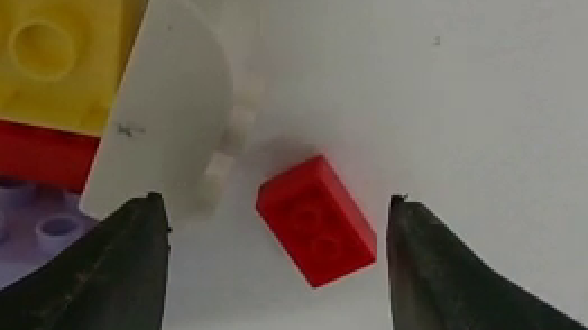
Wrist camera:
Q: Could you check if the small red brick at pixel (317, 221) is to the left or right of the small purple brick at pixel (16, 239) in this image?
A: right
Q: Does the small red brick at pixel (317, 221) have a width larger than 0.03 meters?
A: no
